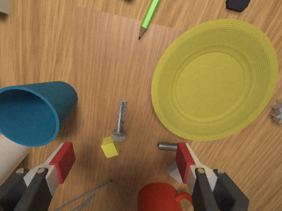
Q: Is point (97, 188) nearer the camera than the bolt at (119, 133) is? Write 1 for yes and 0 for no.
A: 0
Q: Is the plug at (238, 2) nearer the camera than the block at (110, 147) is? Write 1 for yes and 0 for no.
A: 1
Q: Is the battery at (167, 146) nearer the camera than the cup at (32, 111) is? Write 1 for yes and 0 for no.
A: 0
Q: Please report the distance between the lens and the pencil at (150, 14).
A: Approx. 17.1cm
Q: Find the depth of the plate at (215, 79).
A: Approx. 20.7cm
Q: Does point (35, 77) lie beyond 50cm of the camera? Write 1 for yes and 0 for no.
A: 0
